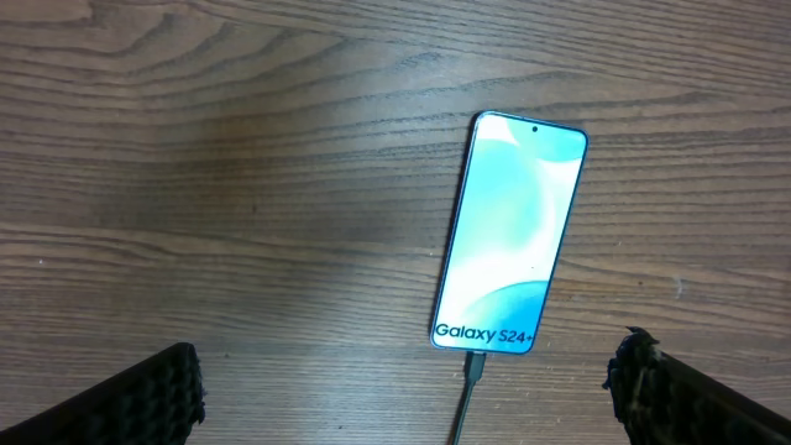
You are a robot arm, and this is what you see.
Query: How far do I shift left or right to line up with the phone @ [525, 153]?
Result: 0.080 m right to line up with the phone.
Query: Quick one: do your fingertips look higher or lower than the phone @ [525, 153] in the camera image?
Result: In the camera image, the fingertips appear lower than the phone @ [525, 153].
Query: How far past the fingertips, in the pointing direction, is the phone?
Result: Close to 0.170 m.
